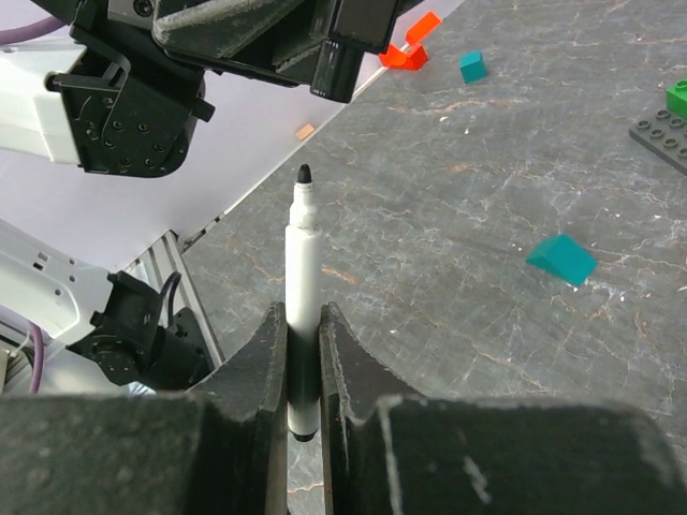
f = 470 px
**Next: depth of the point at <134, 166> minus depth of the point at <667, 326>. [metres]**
-0.059 metres

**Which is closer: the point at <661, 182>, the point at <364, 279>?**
The point at <661, 182>

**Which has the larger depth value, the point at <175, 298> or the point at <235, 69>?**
The point at <175, 298>

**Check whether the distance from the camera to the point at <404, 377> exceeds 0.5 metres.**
No

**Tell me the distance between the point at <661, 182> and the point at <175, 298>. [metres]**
0.552 metres

